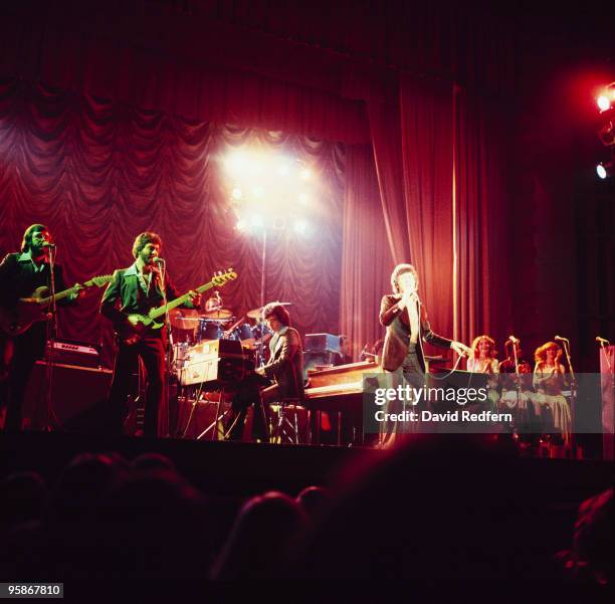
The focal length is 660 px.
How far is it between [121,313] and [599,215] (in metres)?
9.92

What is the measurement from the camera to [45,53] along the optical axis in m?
9.83

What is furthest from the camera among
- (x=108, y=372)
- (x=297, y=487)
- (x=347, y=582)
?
(x=108, y=372)

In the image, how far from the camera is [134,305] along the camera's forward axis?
18.1 ft

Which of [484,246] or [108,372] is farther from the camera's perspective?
[484,246]

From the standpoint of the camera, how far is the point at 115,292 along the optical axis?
558 centimetres

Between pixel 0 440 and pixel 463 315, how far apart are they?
8.38 metres

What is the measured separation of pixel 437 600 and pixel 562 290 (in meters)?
11.2

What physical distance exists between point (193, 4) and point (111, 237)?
15.6 ft

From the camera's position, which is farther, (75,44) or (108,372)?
(75,44)

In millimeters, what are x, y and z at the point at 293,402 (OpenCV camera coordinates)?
(-158, 1173, 7758)

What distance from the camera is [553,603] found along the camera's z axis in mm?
1390

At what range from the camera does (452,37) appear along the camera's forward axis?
33.0 ft

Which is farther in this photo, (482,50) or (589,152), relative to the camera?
(589,152)

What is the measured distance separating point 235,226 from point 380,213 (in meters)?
2.87

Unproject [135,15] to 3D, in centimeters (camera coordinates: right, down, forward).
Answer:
(-248, -413, 958)

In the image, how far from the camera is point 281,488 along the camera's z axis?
12.8ft

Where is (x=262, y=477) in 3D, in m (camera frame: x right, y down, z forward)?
(-0.26, 1.02, 3.86)

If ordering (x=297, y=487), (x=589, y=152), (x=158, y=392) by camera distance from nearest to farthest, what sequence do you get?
1. (x=297, y=487)
2. (x=158, y=392)
3. (x=589, y=152)

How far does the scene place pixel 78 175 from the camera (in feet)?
37.8

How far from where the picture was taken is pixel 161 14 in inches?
375

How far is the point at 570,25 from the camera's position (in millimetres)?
11234

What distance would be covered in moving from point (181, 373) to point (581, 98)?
899 cm
